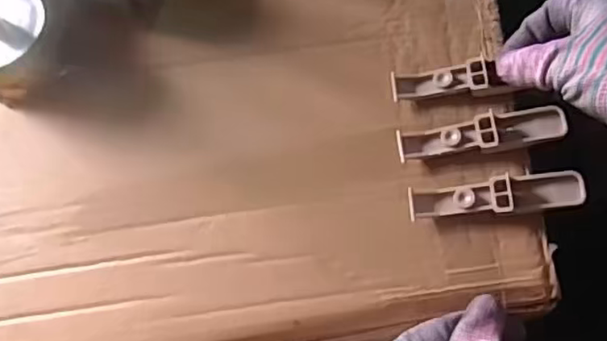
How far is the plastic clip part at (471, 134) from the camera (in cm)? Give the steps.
Edge pixels: (397, 143), (568, 122)
Real span ≈ 10.2 cm
Apparent span = √((568 - 397)² + (143 - 122)²) = 172 px
Focal length ≈ 620 px
Distance from the camera = focal length · real span / apparent span = 620 · 10.2 / 172 = 36.8 cm
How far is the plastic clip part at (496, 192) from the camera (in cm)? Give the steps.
Edge pixels: (408, 199), (586, 189)
Real span ≈ 10.2 cm
Apparent span = √((586 - 408)² + (199 - 189)²) = 178 px
Distance from the camera = focal length · real span / apparent span = 620 · 10.2 / 178 = 35.5 cm
